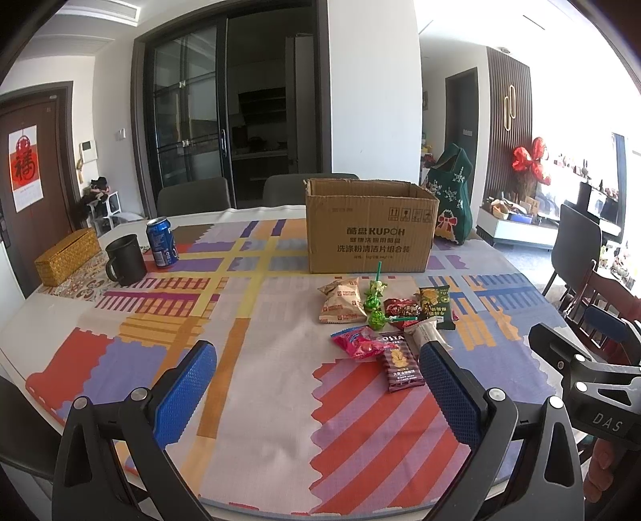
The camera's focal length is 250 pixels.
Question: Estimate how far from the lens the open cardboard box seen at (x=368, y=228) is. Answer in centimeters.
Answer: 40 centimeters

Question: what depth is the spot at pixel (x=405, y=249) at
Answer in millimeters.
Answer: 425 millimeters

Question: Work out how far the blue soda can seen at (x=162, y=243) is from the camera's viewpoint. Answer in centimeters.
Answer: 47 centimeters

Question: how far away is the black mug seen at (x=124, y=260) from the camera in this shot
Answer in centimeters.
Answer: 42 centimeters

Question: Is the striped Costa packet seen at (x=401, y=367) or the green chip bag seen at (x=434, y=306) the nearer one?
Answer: the striped Costa packet

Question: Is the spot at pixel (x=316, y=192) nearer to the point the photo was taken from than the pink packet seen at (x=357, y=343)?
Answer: no

